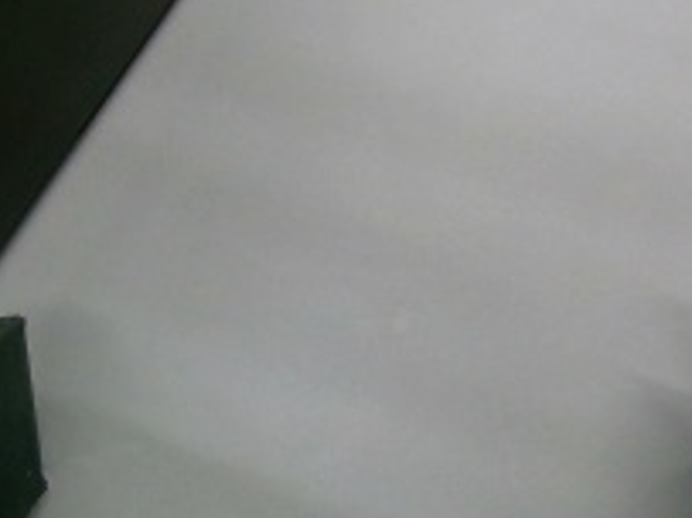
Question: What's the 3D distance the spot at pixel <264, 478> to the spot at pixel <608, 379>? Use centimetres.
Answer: about 6.0 centimetres

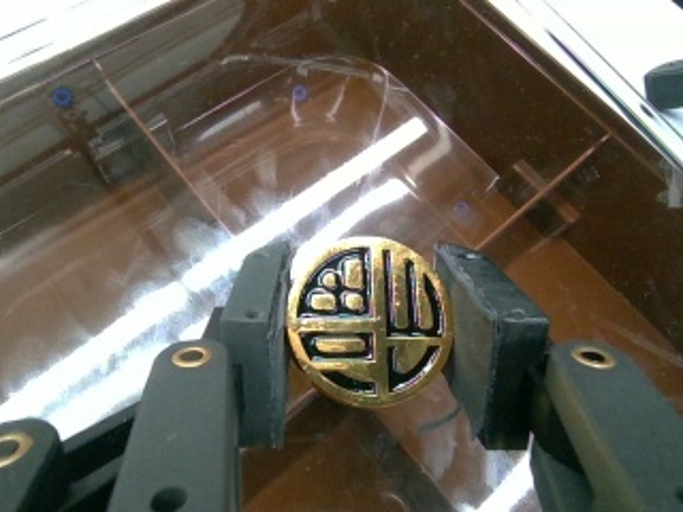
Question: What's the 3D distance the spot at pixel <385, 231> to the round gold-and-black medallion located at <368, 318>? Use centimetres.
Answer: about 11.1 centimetres

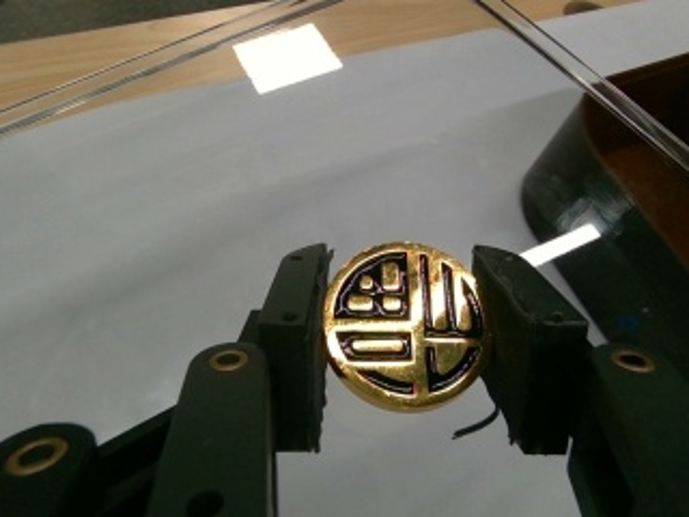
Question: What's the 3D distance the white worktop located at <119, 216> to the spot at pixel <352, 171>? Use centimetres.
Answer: about 12.0 centimetres

